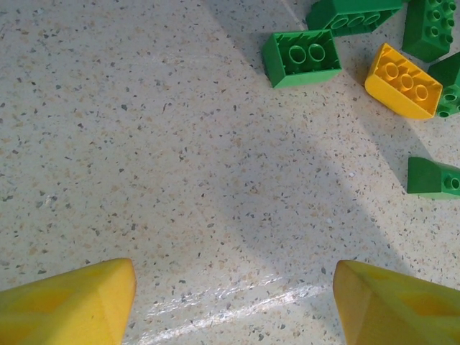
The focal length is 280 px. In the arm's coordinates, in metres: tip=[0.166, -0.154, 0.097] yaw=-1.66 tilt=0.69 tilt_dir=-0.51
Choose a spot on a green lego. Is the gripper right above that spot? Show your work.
Green lego: pixel (300, 57)
Going straight down, the gripper lands at: (189, 246)
Error right in the image ~ 0.071 m
Error up in the image ~ 0.128 m
Image right, in the arm's axes = (cos(yaw), sin(yaw)) = (cos(-1.66), sin(-1.66)) = (-0.089, -0.996)
Image up, in the arm's axes = (-sin(yaw), cos(yaw)) = (0.996, -0.089)
Move = error right * image right + error up * image up = 0.071 * (-0.089, -0.996) + 0.128 * (0.996, -0.089) = (0.121, -0.082) m
New position = tip + move = (0.166, -0.154) + (0.121, -0.082) = (0.287, -0.236) m
Distance to move = sqrt(0.121**2 + (-0.082)**2) = 0.146 m
Lined up (within 0.02 m)? 0.146 >= 0.02, so no
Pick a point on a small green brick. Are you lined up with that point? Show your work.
Small green brick: pixel (444, 71)
Going straight down, the gripper lands at: (189, 246)
Error right in the image ~ 0.209 m
Error up in the image ~ 0.140 m
Image right, in the arm's axes = (cos(yaw), sin(yaw)) = (cos(-1.66), sin(-1.66)) = (-0.089, -0.996)
Image up, in the arm's axes = (-sin(yaw), cos(yaw)) = (0.996, -0.089)
Move = error right * image right + error up * image up = 0.209 * (-0.089, -0.996) + 0.140 * (0.996, -0.089) = (0.121, -0.221) m
New position = tip + move = (0.166, -0.154) + (0.121, -0.221) = (0.287, -0.375) m
Distance to move = sqrt(0.121**2 + (-0.221)**2) = 0.252 m
Lined up (within 0.02 m)? 0.252 >= 0.02, so no
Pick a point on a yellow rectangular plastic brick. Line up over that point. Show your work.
Yellow rectangular plastic brick: pixel (397, 83)
Going straight down, the gripper lands at: (189, 246)
Error right in the image ~ 0.156 m
Error up in the image ~ 0.121 m
Image right, in the arm's axes = (cos(yaw), sin(yaw)) = (cos(-1.66), sin(-1.66)) = (-0.089, -0.996)
Image up, in the arm's axes = (-sin(yaw), cos(yaw)) = (0.996, -0.089)
Move = error right * image right + error up * image up = 0.156 * (-0.089, -0.996) + 0.121 * (0.996, -0.089) = (0.107, -0.166) m
New position = tip + move = (0.166, -0.154) + (0.107, -0.166) = (0.273, -0.320) m
Distance to move = sqrt(0.107**2 + (-0.166)**2) = 0.197 m
Lined up before moving (within 0.02 m)? 0.197 >= 0.02, so no
